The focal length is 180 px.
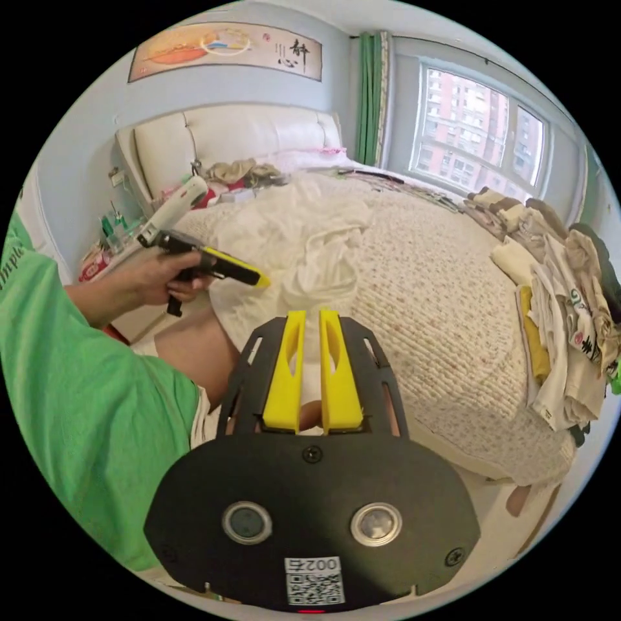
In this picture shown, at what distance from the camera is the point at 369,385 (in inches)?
2.76

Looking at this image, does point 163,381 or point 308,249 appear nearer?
point 163,381

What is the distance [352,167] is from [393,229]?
1374mm

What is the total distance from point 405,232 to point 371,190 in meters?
0.63

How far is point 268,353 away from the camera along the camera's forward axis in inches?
3.33

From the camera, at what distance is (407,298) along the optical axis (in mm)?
328

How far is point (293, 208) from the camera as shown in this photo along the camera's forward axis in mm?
521

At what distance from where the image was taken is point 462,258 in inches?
17.51

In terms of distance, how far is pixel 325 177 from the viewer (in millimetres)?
1134

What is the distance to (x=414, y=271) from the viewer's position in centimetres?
38.5

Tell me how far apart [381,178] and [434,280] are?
141.1cm

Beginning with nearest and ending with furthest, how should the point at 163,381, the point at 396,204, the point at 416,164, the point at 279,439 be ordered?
the point at 279,439 < the point at 163,381 < the point at 396,204 < the point at 416,164

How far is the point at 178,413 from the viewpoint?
7.81 inches

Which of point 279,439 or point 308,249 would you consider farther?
point 308,249

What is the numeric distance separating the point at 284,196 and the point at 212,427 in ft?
2.21

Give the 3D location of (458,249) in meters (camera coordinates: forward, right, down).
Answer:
(0.485, 0.506, -0.228)

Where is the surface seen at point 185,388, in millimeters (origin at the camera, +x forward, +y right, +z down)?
(254, -220, 126)

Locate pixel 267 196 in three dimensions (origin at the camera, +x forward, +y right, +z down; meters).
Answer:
(0.564, -0.164, -0.429)

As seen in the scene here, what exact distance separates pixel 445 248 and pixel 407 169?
2.76 meters

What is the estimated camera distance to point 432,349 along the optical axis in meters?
0.28

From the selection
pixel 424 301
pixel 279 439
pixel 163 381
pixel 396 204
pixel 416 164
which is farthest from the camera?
pixel 416 164

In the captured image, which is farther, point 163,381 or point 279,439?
point 163,381

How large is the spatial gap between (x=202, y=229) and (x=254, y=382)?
0.77 m
